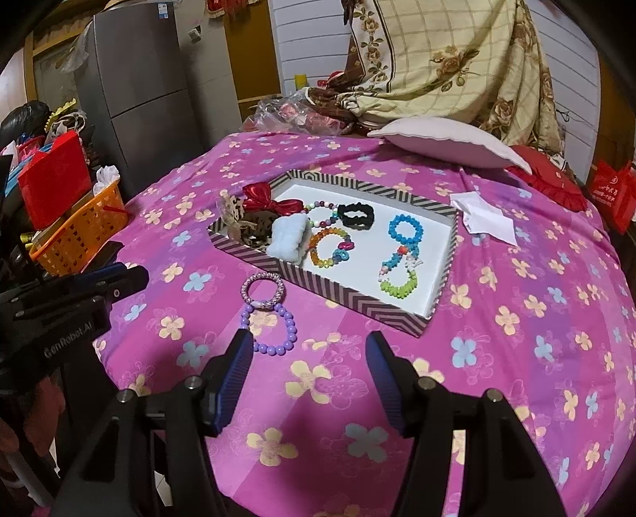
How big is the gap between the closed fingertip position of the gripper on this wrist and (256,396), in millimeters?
123

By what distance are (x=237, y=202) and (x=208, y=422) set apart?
1.197ft

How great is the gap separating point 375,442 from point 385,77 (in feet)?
3.859

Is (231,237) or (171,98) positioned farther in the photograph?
(171,98)

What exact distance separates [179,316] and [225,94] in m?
1.641

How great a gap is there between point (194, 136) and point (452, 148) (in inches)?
57.01

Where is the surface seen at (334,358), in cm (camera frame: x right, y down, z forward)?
(2.7, 8.5, 22.8)

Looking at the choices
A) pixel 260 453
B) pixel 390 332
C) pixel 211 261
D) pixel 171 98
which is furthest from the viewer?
pixel 171 98

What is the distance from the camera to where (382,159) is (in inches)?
21.83

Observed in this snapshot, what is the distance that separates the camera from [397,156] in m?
0.571

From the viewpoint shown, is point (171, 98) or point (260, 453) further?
point (171, 98)

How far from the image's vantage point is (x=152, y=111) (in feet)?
2.986

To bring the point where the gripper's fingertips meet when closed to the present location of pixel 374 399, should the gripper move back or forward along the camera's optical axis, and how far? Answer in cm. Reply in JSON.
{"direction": "forward", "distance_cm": 6.4}

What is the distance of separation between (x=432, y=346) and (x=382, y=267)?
117 mm

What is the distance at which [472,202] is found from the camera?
14.39 inches

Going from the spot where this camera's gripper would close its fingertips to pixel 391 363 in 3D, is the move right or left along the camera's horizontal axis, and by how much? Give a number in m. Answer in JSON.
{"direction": "right", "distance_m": 0.033}

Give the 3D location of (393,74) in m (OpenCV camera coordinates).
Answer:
(0.367, -0.836, 0.729)

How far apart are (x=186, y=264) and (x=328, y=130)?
2.351ft

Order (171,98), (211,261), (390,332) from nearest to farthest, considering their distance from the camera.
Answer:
1. (390,332)
2. (211,261)
3. (171,98)

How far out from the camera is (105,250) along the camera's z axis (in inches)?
15.95

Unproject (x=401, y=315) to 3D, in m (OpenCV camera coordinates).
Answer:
(0.090, 0.041, 0.218)

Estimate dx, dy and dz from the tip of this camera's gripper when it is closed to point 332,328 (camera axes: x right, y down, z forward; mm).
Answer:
(27, 23, 123)

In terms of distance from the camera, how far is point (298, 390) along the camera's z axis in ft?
0.685

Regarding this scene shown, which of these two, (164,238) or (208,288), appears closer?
(208,288)

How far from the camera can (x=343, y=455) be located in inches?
6.34

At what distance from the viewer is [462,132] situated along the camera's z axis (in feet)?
1.393

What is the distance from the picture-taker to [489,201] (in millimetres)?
403
